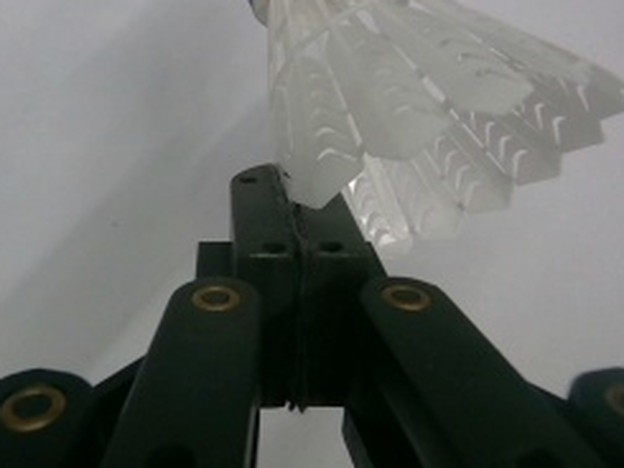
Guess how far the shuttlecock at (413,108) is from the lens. 0.088 meters
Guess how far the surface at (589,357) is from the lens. 0.191 meters
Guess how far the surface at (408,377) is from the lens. 0.065 meters
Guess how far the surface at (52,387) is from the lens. 0.060 meters
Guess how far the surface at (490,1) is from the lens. 0.205 meters
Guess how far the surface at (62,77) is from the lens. 0.156 meters
